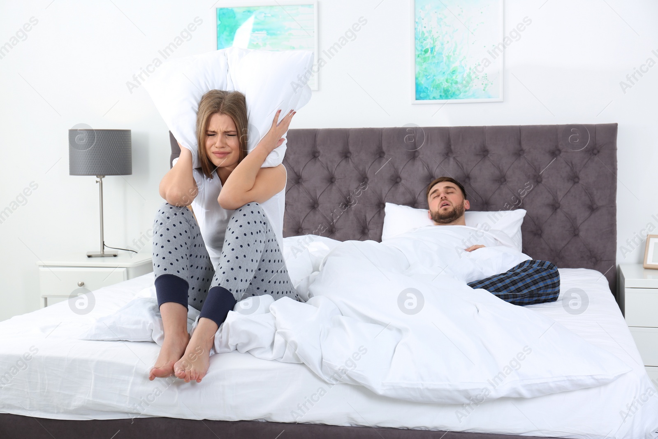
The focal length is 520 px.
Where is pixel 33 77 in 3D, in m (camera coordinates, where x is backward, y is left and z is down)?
(-2.81, 1.58, -0.76)

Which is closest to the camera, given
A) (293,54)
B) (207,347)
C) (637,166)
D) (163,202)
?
(207,347)

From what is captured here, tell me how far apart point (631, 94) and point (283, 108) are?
1667mm

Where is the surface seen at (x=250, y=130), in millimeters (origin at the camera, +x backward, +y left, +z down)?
(-1537, 231, -262)

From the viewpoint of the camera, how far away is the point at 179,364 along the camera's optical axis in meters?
1.10

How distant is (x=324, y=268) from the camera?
1575 millimetres

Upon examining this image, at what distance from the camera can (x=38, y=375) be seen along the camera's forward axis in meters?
1.23

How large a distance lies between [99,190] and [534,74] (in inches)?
86.9

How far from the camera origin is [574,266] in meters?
2.32

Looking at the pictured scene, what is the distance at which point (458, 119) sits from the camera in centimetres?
247

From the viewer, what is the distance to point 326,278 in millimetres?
1517

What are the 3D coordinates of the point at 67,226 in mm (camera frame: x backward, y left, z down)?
(-2859, 1430, 40)

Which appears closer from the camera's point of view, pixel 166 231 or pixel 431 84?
pixel 166 231

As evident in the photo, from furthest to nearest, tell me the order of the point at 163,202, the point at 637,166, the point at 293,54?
the point at 163,202, the point at 637,166, the point at 293,54

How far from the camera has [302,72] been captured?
1.62 m

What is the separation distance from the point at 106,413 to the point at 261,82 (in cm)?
97

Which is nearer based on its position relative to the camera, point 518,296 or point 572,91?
point 518,296

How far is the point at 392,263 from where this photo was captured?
1679mm

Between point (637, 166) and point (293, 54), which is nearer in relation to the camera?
point (293, 54)

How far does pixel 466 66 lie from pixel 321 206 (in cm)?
94

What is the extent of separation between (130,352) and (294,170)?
1.43 metres

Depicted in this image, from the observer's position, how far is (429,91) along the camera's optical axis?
8.12ft

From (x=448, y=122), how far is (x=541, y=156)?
1.47 feet
